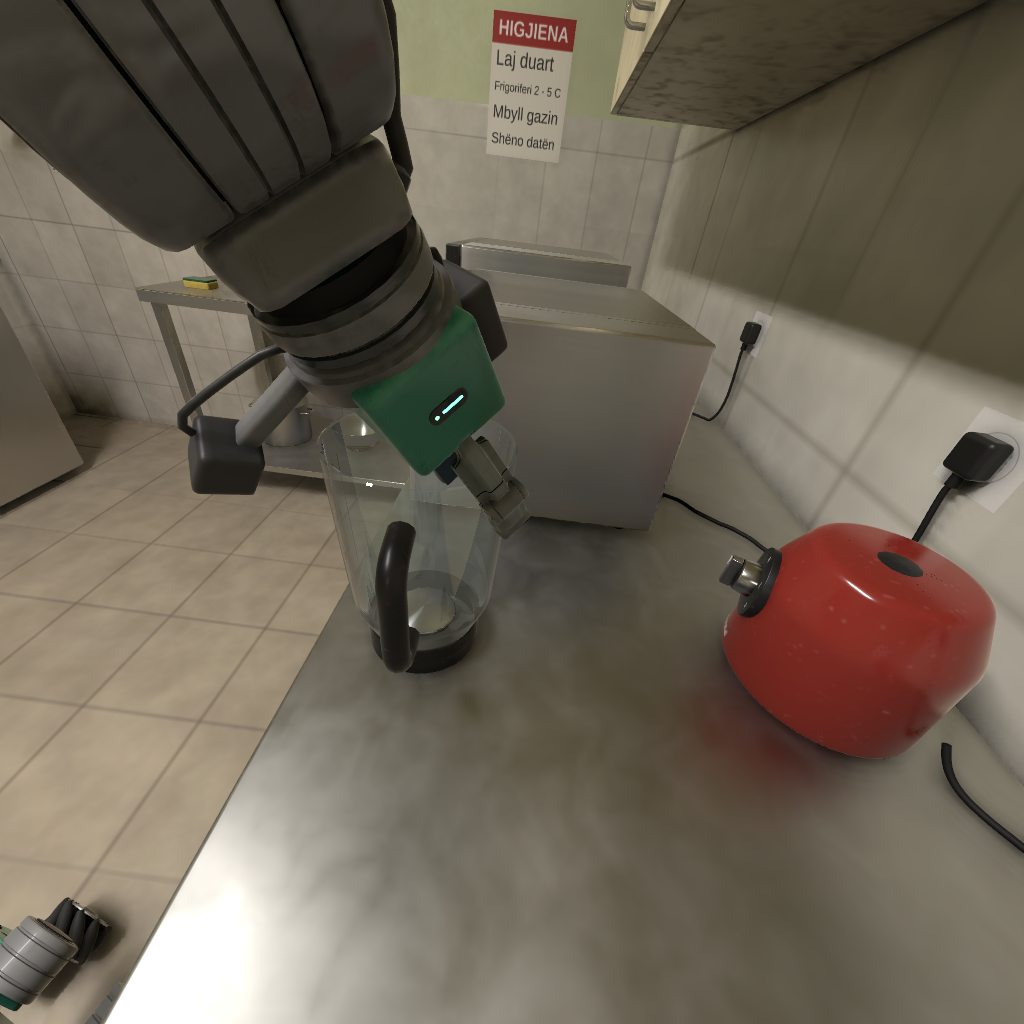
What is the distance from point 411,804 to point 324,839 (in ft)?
0.18

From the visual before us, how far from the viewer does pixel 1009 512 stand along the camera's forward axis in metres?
0.39

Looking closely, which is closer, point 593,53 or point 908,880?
point 908,880

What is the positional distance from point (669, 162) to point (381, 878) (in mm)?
2309

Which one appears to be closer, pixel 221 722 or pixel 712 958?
pixel 712 958

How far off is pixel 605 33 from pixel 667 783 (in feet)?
7.52

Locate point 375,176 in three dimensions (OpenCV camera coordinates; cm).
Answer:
(-3.7, -9.1, 11.5)

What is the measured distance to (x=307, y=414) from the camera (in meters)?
2.12

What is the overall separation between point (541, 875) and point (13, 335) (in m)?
2.69

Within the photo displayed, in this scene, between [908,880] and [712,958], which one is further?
[908,880]

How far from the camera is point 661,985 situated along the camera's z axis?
9.32 inches

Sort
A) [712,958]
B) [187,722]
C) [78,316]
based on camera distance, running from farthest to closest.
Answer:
1. [78,316]
2. [187,722]
3. [712,958]

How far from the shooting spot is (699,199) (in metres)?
1.34

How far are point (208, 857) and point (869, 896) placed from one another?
1.402 ft

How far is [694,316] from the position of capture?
1.25 meters

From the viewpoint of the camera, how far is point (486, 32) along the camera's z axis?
154.8cm

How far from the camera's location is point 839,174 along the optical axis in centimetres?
68.9

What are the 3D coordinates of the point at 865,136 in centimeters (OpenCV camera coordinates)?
(53.7, -57.0, 64.1)

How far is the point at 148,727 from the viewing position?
1156mm

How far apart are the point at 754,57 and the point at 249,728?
1.83m

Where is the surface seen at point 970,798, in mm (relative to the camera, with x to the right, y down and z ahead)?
(362, 226, 333)

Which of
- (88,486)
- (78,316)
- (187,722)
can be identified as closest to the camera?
(187,722)

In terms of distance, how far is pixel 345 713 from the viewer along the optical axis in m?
0.34
